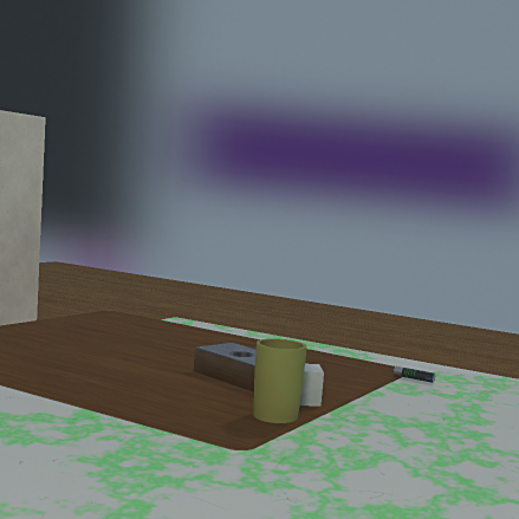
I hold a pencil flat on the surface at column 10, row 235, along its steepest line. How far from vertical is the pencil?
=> 0°.
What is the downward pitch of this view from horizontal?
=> 6°.
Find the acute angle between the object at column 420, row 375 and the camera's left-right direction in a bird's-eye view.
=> 30°.
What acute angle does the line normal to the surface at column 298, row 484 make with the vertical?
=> 0°.
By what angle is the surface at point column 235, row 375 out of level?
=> 90°.
